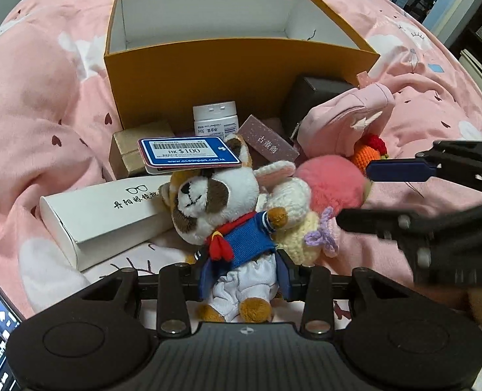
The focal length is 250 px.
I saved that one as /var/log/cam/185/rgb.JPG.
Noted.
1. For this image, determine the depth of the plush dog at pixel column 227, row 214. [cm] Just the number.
15.1
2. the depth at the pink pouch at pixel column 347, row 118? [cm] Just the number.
21.8
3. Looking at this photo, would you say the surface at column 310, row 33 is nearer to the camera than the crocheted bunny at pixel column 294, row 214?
nope
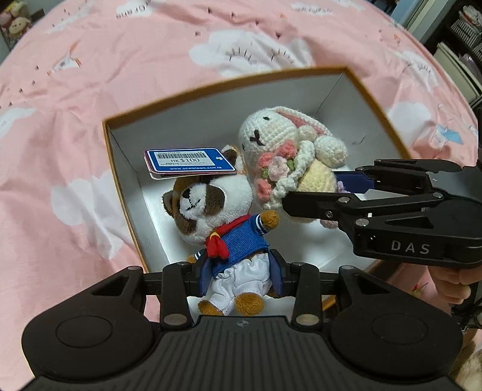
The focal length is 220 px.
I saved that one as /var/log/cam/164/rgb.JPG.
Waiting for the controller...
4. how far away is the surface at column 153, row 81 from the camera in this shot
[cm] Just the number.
29.0
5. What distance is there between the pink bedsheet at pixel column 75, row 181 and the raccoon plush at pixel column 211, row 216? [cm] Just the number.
21.1
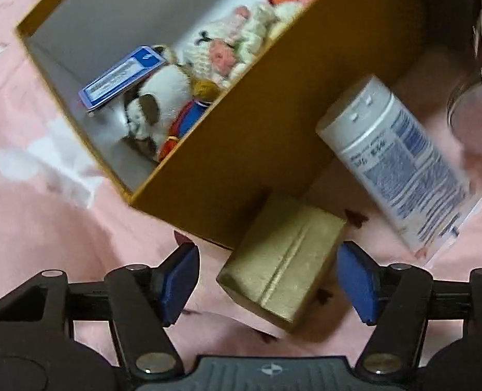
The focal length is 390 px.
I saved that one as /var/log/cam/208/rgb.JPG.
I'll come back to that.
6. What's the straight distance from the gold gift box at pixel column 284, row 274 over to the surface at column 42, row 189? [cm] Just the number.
20.1
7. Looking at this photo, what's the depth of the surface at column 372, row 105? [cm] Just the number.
17.0
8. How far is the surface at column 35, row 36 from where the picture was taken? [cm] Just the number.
25.4
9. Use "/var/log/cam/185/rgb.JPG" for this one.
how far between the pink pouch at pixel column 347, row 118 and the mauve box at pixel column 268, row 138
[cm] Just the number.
8.3
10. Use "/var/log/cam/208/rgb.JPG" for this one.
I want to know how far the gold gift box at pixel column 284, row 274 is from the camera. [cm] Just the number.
17.9
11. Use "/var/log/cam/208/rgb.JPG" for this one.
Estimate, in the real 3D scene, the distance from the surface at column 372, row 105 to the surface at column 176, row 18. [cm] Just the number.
23.6
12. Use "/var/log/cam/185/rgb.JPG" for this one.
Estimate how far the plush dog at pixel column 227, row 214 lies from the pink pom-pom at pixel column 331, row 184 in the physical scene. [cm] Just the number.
11.0
